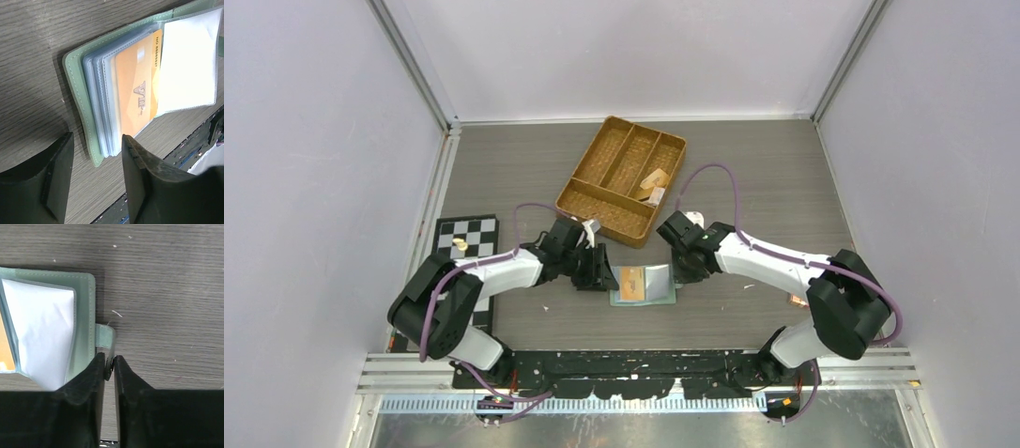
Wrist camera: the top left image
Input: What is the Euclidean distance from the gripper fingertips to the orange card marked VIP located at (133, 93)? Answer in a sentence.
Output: Right now, the orange card marked VIP located at (133, 93) is 44 millimeters from the gripper tips.
